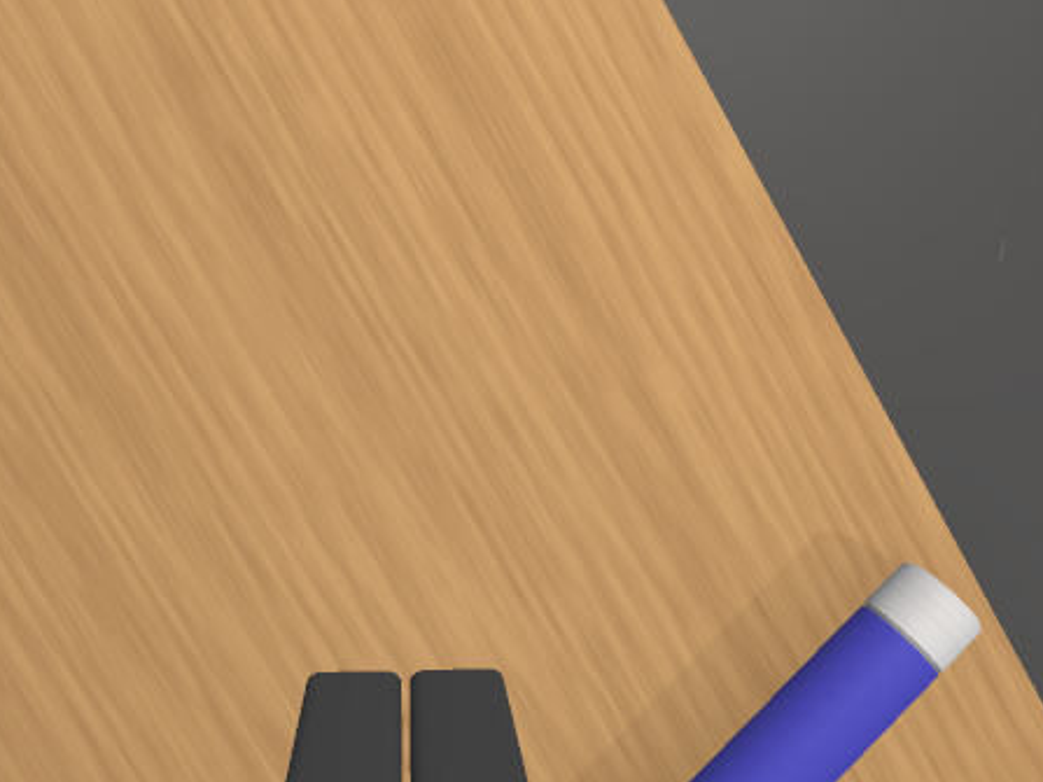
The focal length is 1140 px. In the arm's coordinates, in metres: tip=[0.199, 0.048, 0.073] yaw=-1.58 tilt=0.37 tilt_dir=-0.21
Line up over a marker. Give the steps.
Marker: at (815, 724)
Where the gripper would land: (363, 527)
Error right in the picture ≈ 0.086 m
Error up in the picture ≈ -0.037 m
Picture right, in the arm's axes = (cos(yaw), sin(yaw)) = (cos(-1.58), sin(-1.58)) = (-0.009, -1.000)
Picture up, in the arm's axes = (-sin(yaw), cos(yaw)) = (1.000, -0.009)
Move = error right * picture right + error up * picture up = 0.086 * (-0.009, -1.000) + (-0.037) * (1.000, -0.009) = (-0.038, -0.086) m
New position = tip + move = (0.199, 0.048) + (-0.038, -0.086) = (0.161, -0.038) m
Length of the move = sqrt((-0.038)^2 + (-0.086)^2) = 0.094 m
Lined up already (within 0.02 m)? 0.094 >= 0.02, so no
